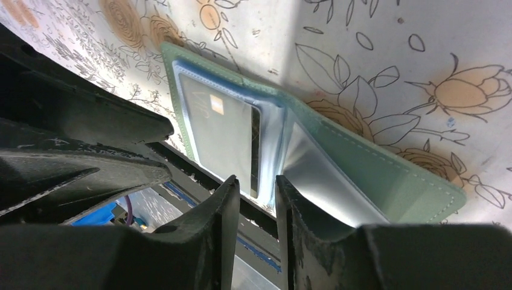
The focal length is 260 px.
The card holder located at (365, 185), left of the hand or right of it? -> right
